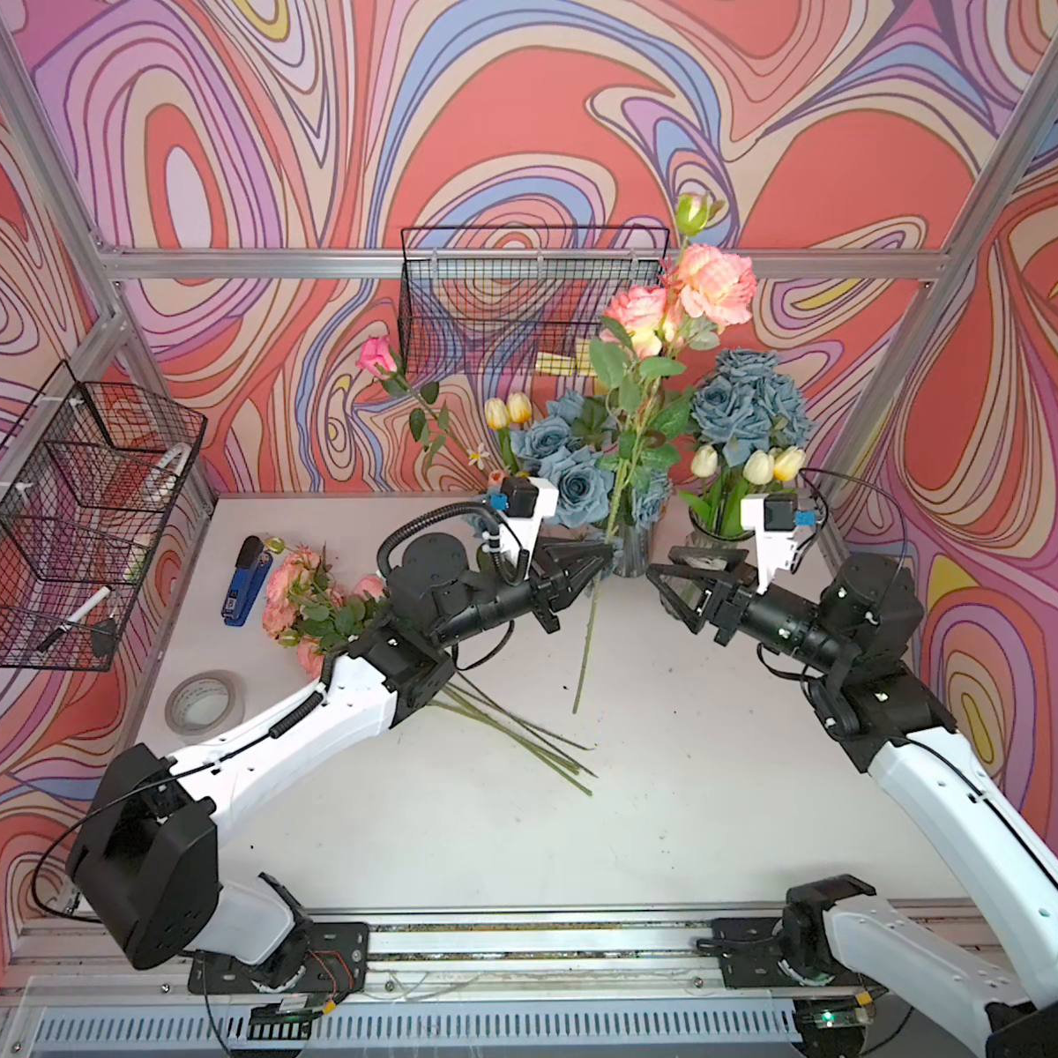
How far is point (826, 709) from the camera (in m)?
0.560
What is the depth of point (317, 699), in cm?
51.3
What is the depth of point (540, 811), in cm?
87.1
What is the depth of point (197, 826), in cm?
42.6
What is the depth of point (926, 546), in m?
0.986
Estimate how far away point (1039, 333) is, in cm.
78.4
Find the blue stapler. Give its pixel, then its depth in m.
(253, 562), 1.082 m
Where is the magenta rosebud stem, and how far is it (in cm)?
(376, 353), 83.4 cm
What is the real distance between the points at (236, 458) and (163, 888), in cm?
92.0
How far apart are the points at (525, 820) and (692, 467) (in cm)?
52.3
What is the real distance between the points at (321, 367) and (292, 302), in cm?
11.4
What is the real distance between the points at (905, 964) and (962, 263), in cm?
88.6
